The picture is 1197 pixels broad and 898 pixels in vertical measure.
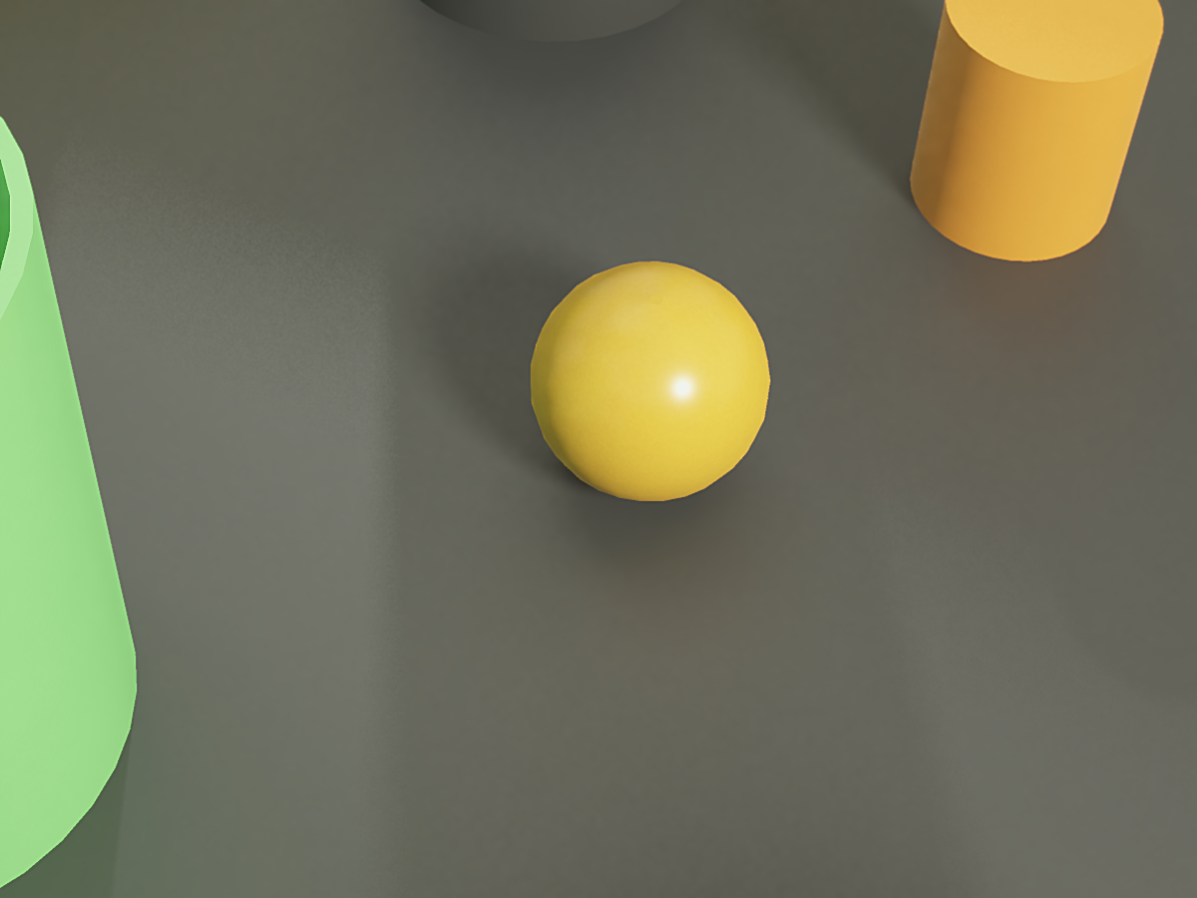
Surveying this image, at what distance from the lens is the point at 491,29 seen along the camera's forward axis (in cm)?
49.2

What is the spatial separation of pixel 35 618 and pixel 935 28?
0.858 feet

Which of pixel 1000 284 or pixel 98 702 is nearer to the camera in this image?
pixel 98 702

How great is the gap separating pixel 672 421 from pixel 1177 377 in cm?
11.4

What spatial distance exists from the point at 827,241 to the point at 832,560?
80 millimetres

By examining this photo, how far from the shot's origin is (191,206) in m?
0.456

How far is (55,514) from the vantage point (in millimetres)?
322

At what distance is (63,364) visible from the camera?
0.319 meters

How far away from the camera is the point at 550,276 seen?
1.469ft

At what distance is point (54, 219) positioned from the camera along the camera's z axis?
1.486ft

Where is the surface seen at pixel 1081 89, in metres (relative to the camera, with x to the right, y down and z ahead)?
(0.090, -0.067, 0.420)

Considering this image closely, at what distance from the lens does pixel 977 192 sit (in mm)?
445

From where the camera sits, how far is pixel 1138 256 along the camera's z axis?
0.457 metres

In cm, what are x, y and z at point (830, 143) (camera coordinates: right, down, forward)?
(4.9, -6.5, 47.5)

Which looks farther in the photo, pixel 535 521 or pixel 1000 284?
pixel 1000 284

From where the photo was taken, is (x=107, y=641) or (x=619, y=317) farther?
(x=619, y=317)

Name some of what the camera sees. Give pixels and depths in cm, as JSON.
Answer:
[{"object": "ball", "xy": [649, 381], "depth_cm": 38.1}]

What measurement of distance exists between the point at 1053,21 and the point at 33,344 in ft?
0.713
